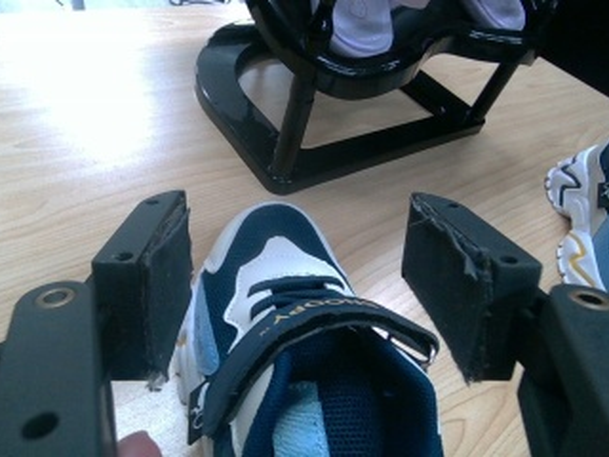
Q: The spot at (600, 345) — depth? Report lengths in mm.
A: 64
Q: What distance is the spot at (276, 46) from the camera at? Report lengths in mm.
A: 240
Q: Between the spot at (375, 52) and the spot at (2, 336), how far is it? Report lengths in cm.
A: 25.9
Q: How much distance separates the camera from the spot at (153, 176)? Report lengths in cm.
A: 29.0
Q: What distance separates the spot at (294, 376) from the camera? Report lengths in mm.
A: 160
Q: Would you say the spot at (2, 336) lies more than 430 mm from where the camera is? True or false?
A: false
